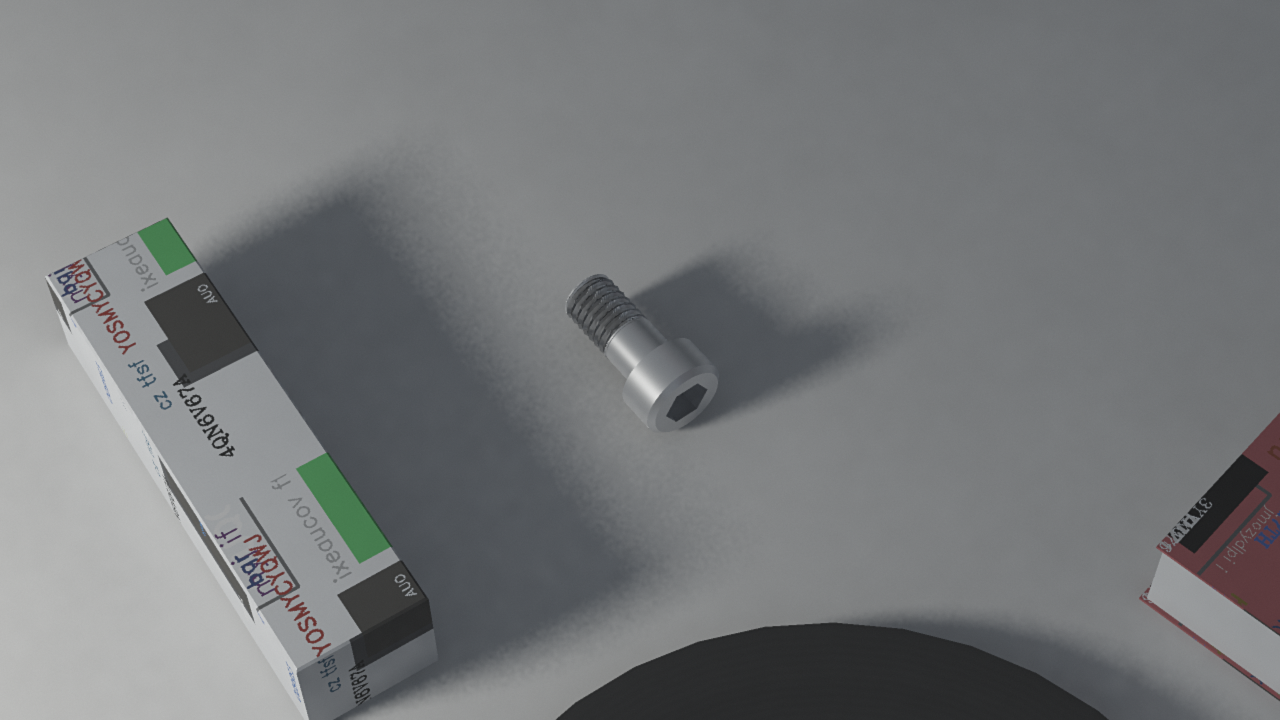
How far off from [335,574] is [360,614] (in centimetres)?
1.7

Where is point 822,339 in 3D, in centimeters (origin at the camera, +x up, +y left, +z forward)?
(0.7, -6.5, 85.0)

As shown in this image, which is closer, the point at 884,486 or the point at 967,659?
the point at 967,659

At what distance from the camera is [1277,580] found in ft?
2.473

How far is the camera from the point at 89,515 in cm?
81.0

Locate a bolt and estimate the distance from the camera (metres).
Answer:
(644, 356), 0.816 metres

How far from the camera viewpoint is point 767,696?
757 mm

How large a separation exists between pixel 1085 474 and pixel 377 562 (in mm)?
245

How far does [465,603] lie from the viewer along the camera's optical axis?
2.591 ft

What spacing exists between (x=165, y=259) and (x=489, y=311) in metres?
0.116

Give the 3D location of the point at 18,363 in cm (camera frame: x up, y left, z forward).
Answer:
(-0.1, 21.9, 84.6)

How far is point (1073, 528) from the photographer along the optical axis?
80.5 centimetres

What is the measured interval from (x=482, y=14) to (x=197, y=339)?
208 mm

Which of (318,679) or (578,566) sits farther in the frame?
(578,566)

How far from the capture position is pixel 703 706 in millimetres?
755

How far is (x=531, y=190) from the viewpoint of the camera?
889 millimetres

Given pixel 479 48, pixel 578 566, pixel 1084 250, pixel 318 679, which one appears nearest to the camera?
pixel 318 679

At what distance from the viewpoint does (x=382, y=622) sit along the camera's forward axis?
2.424ft
